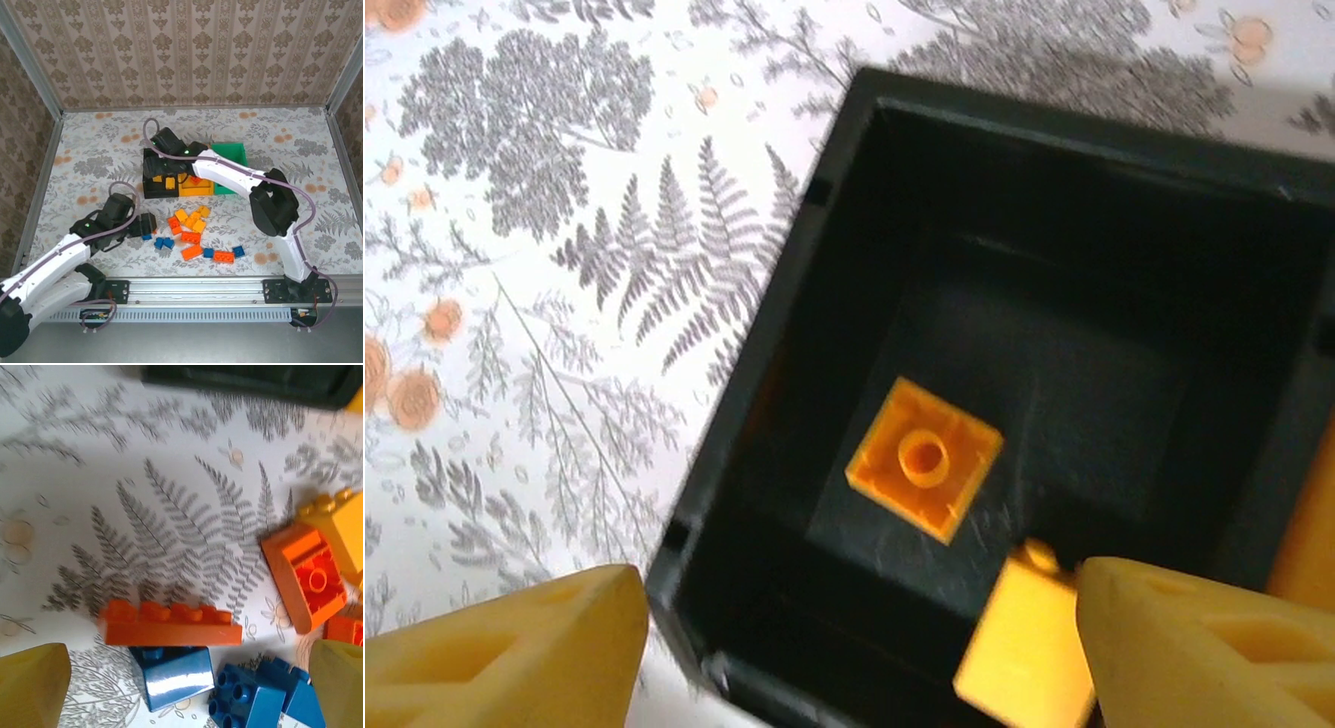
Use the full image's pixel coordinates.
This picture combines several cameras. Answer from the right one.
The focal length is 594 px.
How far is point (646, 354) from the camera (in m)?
0.243
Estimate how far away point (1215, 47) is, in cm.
20.0
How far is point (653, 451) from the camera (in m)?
0.234
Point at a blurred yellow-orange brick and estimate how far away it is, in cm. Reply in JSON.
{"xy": [1020, 652], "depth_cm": 15.6}
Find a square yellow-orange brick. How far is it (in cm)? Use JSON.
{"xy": [923, 458], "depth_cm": 16.3}
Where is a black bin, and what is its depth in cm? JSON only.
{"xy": [820, 304], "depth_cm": 15.4}
